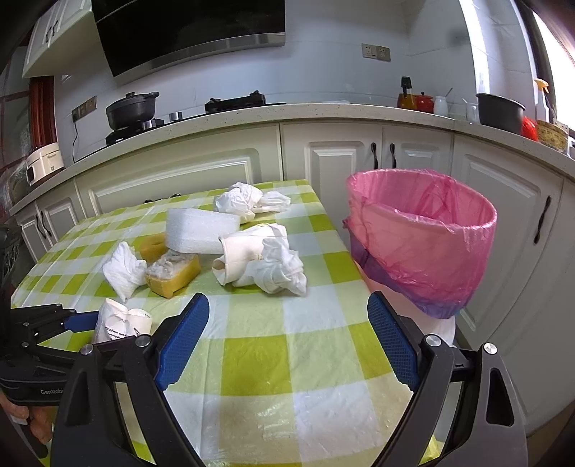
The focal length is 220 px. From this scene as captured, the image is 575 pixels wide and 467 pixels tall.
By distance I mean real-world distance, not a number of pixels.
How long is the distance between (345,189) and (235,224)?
443 millimetres

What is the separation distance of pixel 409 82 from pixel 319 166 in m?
0.692

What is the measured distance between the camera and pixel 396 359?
7.4 centimetres

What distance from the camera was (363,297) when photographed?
21.5 cm

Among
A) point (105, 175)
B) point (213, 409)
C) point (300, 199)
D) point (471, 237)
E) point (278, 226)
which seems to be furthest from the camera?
point (105, 175)

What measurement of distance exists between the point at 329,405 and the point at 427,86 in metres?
1.340

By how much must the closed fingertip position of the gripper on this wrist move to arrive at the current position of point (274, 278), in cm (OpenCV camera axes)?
(-1.5, 0.3, 8.0)

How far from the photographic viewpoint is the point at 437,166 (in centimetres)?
61.6

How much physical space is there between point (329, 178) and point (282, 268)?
470mm

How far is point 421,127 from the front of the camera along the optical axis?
0.541 m

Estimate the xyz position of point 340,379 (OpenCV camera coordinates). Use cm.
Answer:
(4.0, 11.0, 14.3)

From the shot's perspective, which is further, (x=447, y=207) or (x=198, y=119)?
(x=198, y=119)

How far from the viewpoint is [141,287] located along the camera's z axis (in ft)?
0.800

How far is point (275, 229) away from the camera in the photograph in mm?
265

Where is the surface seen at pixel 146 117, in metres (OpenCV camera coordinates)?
(-0.581, -0.491, 0.668)

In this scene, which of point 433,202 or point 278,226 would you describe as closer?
point 278,226

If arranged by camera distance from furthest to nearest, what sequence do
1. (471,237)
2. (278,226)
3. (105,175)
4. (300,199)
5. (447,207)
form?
1. (105,175)
2. (300,199)
3. (447,207)
4. (278,226)
5. (471,237)

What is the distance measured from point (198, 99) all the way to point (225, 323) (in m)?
1.133

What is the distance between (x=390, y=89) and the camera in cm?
94.2

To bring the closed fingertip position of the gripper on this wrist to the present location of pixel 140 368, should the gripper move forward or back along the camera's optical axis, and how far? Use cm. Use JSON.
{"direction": "back", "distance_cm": 7.7}

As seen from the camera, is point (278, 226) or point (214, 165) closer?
point (278, 226)

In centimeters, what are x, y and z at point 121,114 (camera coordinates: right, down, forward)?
(-65.8, -48.2, 58.1)

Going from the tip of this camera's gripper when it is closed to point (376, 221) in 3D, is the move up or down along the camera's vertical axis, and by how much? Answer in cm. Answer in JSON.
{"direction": "up", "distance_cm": 5.5}

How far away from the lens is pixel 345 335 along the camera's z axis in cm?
17.8

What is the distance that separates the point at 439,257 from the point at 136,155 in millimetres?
722

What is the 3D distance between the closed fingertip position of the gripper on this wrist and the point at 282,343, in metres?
0.074

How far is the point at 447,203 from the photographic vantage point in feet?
1.101
